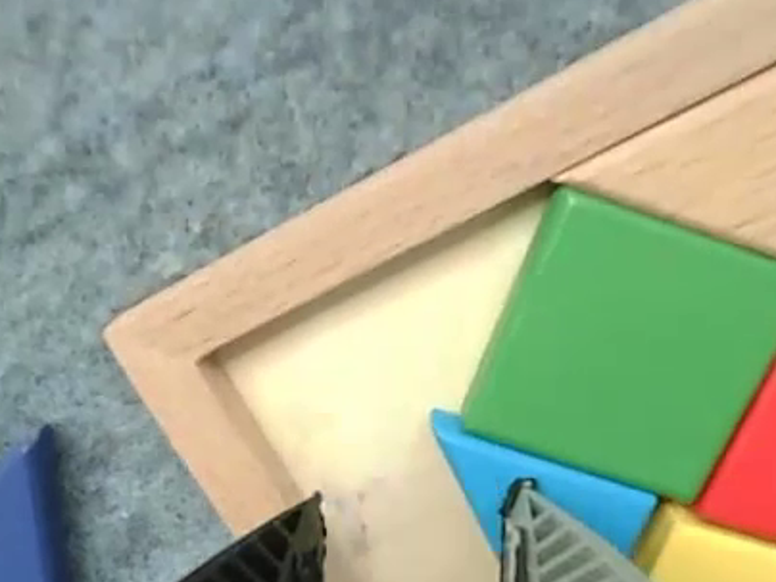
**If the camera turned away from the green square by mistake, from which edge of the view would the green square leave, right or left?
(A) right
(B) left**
(A)

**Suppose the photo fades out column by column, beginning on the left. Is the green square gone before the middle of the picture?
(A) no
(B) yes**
(A)

